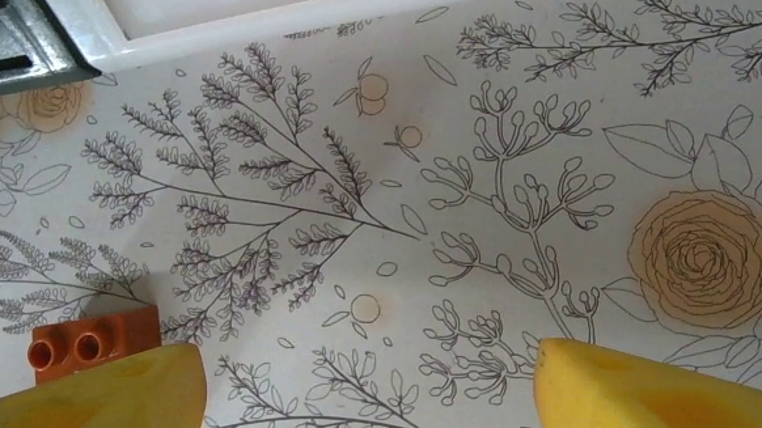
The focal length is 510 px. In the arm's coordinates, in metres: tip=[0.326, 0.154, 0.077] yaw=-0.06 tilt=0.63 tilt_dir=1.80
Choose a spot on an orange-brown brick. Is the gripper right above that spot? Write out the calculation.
Orange-brown brick: at (64, 350)
Going straight down, the gripper lands at: (410, 324)
Offset right in the picture ≈ -0.102 m
Offset up in the picture ≈ -0.006 m
Picture right, in the arm's axes = (cos(yaw), sin(yaw)) = (cos(-0.06), sin(-0.06)) = (0.998, -0.060)
Picture up, in the arm's axes = (-sin(yaw), cos(yaw)) = (0.060, 0.998)
Move = offset right * picture right + offset up * picture up = -0.102 * (0.998, -0.060) + (-0.006) * (0.060, 0.998) = (-0.102, 0.000) m
New position = tip + move = (0.326, 0.154) + (-0.102, 0.000) = (0.224, 0.154) m
Length of the move = sqrt((-0.102)^2 + 0.000^2) = 0.102 m
Lined up (within 0.02 m)? 0.102 >= 0.02, so no
